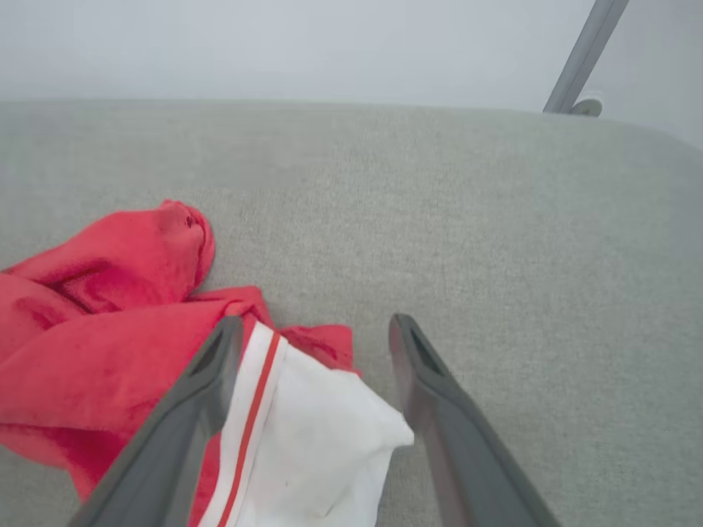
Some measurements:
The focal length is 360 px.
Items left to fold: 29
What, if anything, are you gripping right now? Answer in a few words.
Nothing appears to be gripped.
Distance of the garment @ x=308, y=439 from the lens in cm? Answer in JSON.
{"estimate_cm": 15.9}
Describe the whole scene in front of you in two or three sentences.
Crumpled red and white fabric lies on a plain grey surface, with a red stripe running along the white part. Two dark gripper fingers reach in from the bottom of the view. Behind the grey surface is a pale background, with a grey bar at the upper right.
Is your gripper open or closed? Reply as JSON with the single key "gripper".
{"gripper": "open"}
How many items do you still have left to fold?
I have 29 items left to fold.
